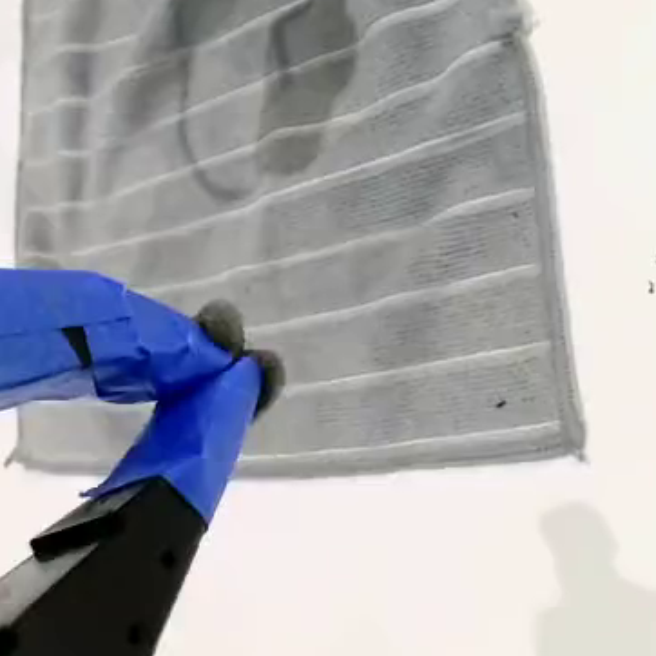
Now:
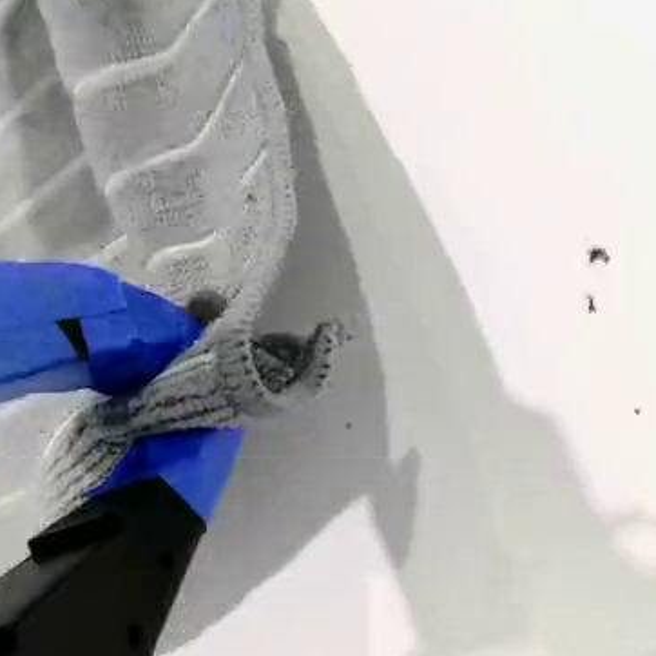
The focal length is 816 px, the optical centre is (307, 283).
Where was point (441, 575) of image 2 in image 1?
[518, 533]
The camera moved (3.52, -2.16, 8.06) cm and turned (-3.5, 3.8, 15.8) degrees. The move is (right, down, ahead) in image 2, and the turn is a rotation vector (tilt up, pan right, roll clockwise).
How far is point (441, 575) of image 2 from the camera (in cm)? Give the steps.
Same point in image 1: (518, 533)
Lens distortion: small
Corrected for the turn = (518, 533) rotated by (3.5, -3.8, -15.8) degrees = (510, 419)
Parallax in y = 419 - 575 = -156 px
Pixels from centre = 419 - 283 = 136 px
Depth = (focal length * move down - pixels from centre * move ahead) / parallax = (816 * (-2.16) - 136 * 8.06) / (-156) = (-1762.56 - 1096.16) / (-156) = -2858.72 / (-156) = 18.3 cm
